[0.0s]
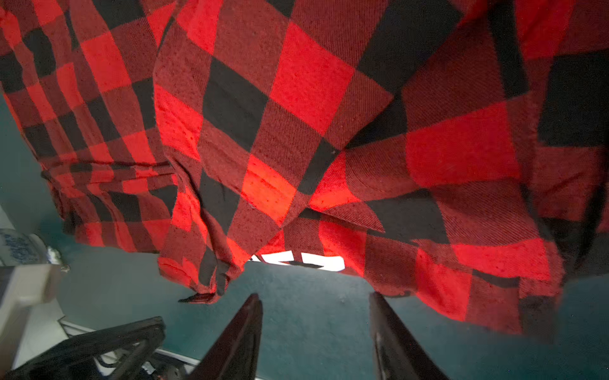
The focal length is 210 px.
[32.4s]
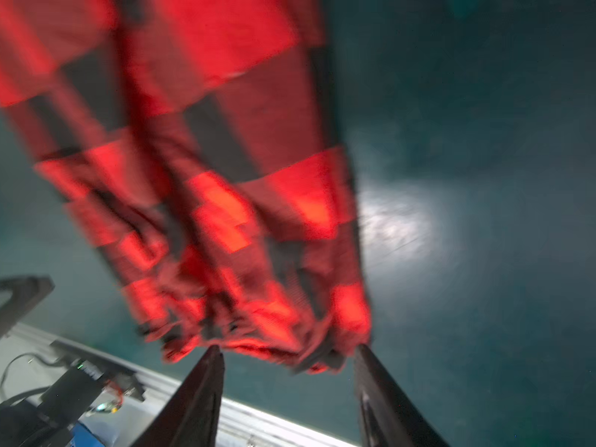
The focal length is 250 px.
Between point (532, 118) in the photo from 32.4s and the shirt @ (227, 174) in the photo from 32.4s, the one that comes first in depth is point (532, 118) in the photo from 32.4s.
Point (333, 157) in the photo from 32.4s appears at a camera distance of 13 centimetres.
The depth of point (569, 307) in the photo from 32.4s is 13 centimetres.
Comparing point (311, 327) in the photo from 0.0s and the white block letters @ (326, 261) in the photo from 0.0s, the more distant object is point (311, 327) in the photo from 0.0s.
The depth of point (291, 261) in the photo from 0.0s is 18 centimetres.
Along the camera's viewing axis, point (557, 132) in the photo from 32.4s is 10 centimetres out.
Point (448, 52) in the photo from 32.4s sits 10 centimetres from the camera.
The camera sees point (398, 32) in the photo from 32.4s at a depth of 10 centimetres.
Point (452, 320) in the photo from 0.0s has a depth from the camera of 17 centimetres.
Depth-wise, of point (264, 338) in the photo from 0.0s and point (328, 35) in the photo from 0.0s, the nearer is point (328, 35) in the photo from 0.0s.
